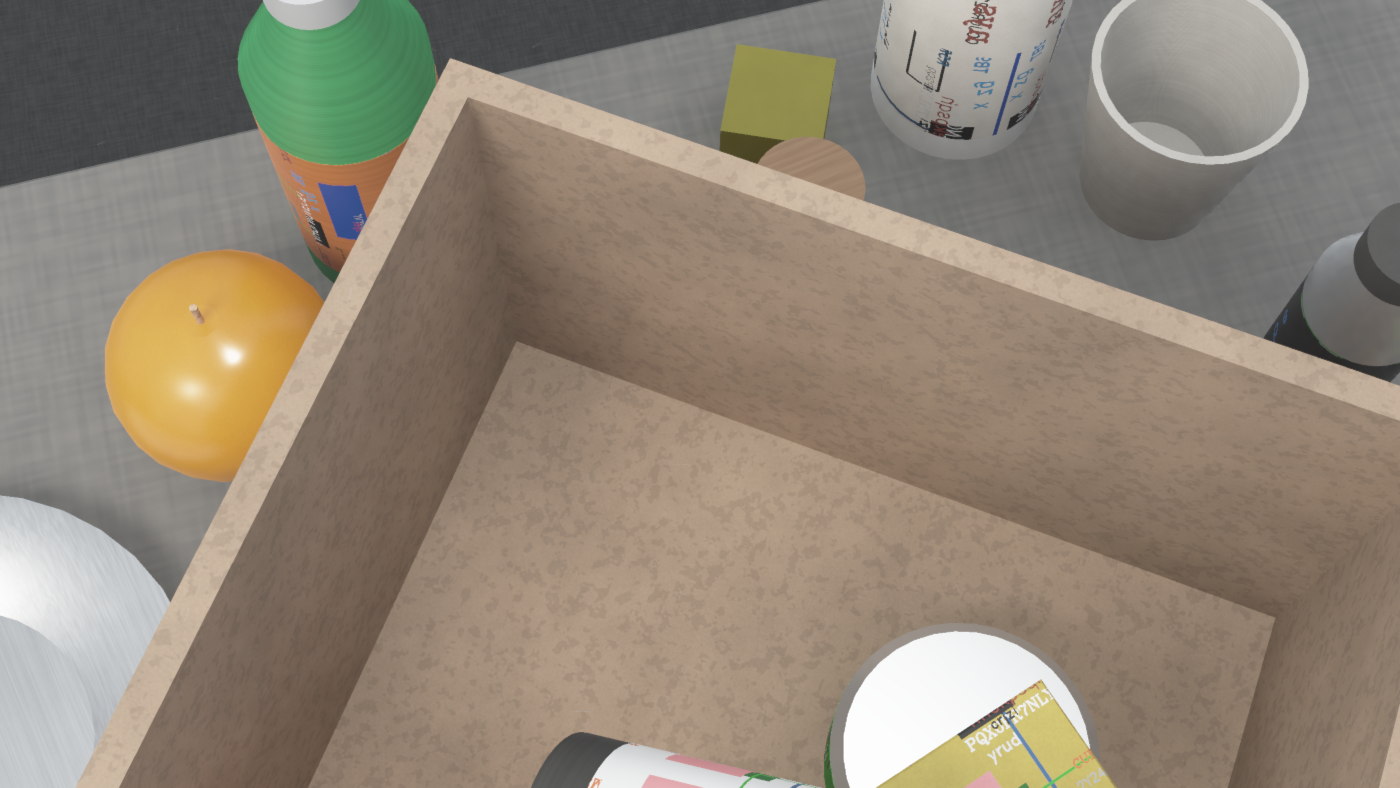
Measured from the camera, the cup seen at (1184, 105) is 27.5 inches away.
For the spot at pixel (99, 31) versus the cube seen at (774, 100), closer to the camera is the cube seen at (774, 100).
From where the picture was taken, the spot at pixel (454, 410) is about 24.6 inches away.
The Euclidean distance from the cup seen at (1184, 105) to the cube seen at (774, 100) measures 6.1 inches.
